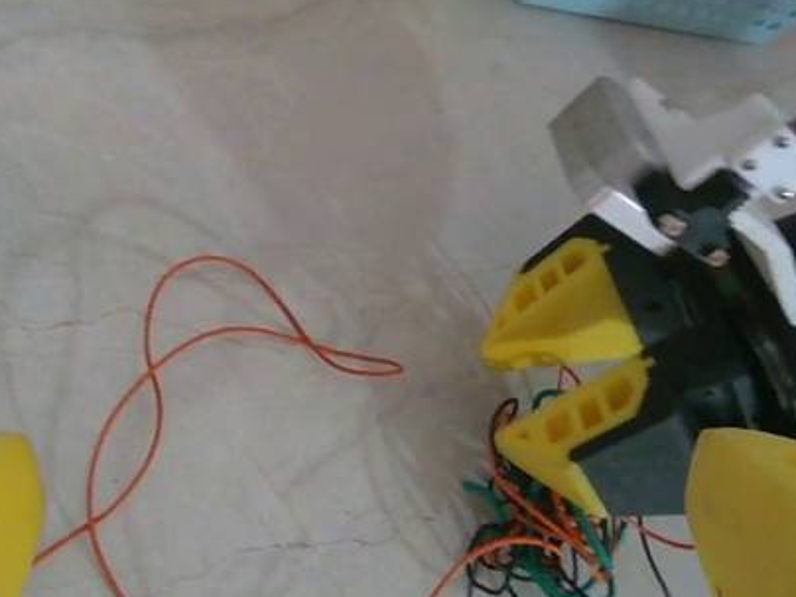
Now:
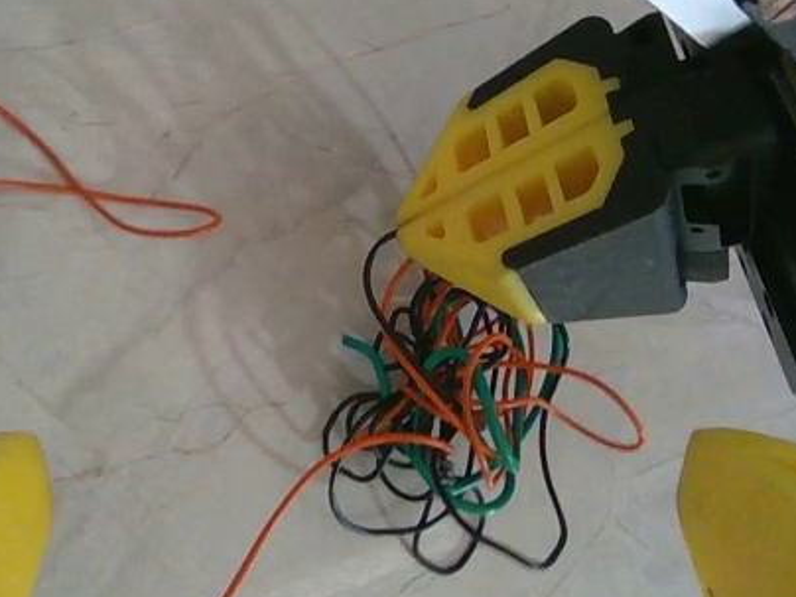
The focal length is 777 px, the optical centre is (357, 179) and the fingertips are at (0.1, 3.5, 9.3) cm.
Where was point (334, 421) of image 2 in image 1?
[466, 544]
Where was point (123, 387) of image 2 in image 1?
[323, 485]
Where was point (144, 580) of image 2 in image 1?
out of view
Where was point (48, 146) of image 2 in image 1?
[290, 311]
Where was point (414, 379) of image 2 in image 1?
[523, 506]
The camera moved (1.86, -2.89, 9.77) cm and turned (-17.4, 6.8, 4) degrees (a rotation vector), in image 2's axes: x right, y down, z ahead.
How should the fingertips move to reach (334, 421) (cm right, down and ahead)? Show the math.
Match in image 1: (466, 544)
Lens distortion: small
Without the rotation = (466, 544) rotated by (17.4, -6.8, -4) degrees = (382, 278)
Shift in y = 278 - 421 = -143 px
Pixels from centre = 278 - 179 = 99 px
Depth = (focal length × move down - pixels from centre × move ahead) / shift = (777 × (-2.89) - 99 × 9.77) / (-143) = (-2245.53 - 967.23) / (-143) = -3212.76 / (-143) = 22.5 cm
Right of the camera = (x - centre x) × depth / focal length = (334 - 357) × 22.5 / 777 = -0.7 cm
Down from the camera = (y - centre y) × depth / focal length = (421 - 179) × 22.5 / 777 = 7.0 cm
Offset = (right, down, depth) - fingertips = (-0.7, 7.0, 22.5) - (0.1, 3.5, 9.3) = (-0.8, 3.5, 13.2) cm
Would the fingertips close on that exact spot? no
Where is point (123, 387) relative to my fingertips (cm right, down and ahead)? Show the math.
Match in image 1: (323, 485)
Lens distortion: small
Without the rotation = (323, 485) rotated by (17.4, -6.8, -4) degrees = (247, 241)
Shift in y = 241 - 387 = -146 px
Pixels from centre = 241 - 179 = 62 px
Depth = (focal length × move down - pixels from centre × move ahead) / shift = (777 × (-2.89) - 62 × 9.77) / (-146) = (-2245.53 - 605.74) / (-146) = -2851.27 / (-146) = 19.5 cm
Right of the camera = (x - centre x) × depth / focal length = (123 - 357) × 19.5 / 777 = -5.9 cm
Down from the camera = (y - centre y) × depth / focal length = (387 - 179) × 19.5 / 777 = 5.2 cm
Offset = (right, down, depth) - fingertips = (-5.9, 5.2, 19.5) - (0.1, 3.5, 9.3) = (-6.0, 1.7, 10.2) cm
Would the fingertips close on that exact spot? no
